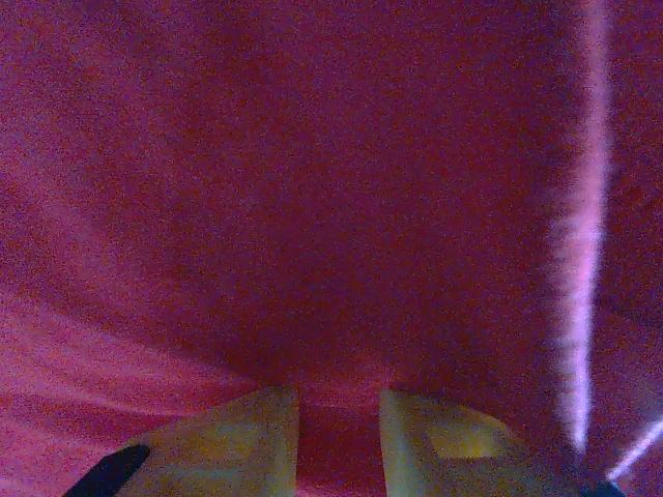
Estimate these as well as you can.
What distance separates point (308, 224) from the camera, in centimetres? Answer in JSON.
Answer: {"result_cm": 7.3}
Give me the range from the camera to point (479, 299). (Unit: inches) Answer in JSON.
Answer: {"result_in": 3.0}
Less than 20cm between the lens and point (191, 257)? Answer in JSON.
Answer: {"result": true}
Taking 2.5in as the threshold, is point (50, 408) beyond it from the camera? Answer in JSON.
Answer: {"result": true}
